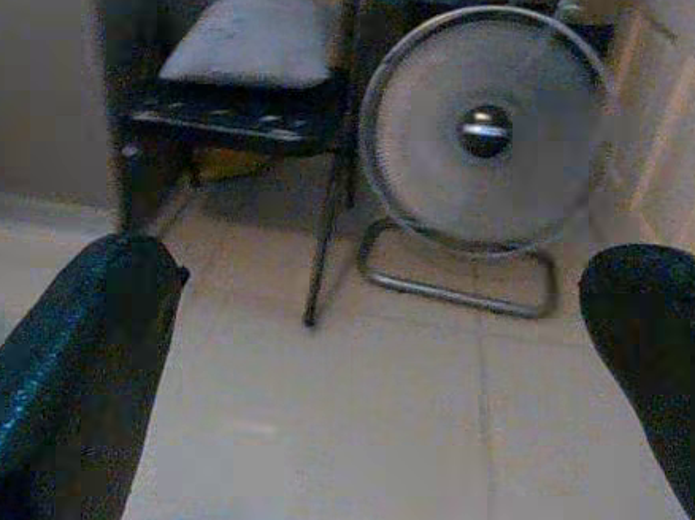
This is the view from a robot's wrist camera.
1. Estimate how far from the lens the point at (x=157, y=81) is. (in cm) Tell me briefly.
Somewhere near 106.3 cm.
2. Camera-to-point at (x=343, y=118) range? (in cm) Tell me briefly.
Approximately 106.7 cm.
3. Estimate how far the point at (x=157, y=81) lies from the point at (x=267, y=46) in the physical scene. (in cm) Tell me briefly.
~19.9 cm
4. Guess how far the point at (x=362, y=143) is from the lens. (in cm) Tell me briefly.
Looks like 115.2 cm.
